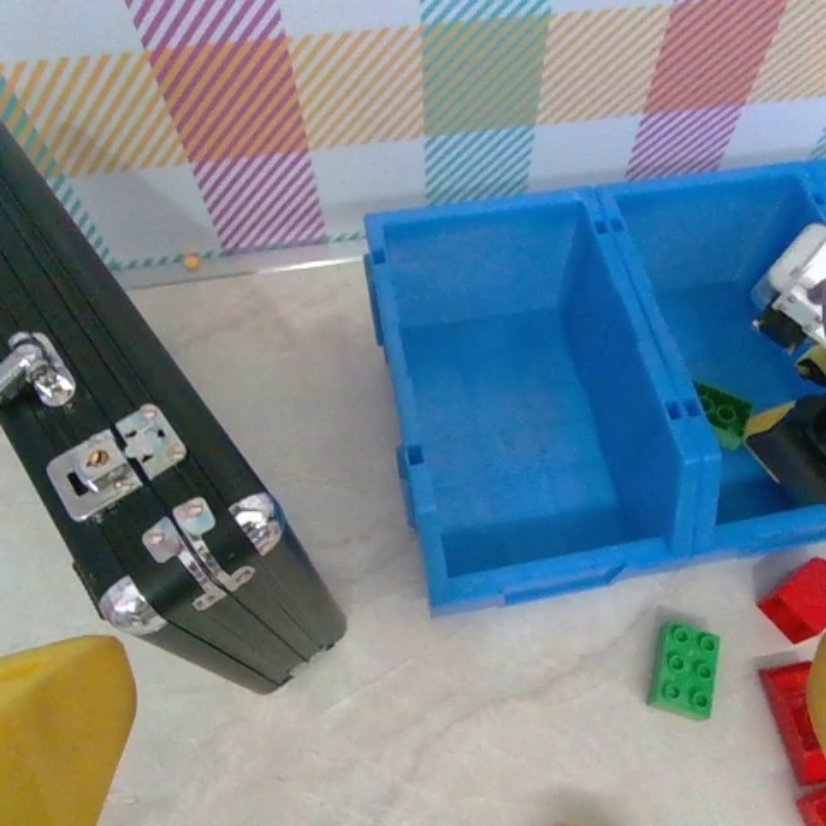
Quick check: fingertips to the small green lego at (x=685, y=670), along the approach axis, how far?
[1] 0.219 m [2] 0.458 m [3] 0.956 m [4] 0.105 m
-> 1
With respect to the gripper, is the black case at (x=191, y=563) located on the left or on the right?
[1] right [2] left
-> 2
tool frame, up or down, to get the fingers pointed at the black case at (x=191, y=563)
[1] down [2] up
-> 1
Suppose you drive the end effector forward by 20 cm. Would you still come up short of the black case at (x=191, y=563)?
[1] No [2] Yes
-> 1
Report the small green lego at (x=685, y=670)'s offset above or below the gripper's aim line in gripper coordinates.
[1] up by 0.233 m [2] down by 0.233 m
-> 2
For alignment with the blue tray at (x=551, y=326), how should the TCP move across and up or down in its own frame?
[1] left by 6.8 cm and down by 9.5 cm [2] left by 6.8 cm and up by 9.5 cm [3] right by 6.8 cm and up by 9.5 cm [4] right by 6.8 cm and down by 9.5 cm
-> 4
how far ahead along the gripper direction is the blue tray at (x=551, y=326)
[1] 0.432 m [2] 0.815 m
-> 1
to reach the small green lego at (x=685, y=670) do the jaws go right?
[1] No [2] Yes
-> 2
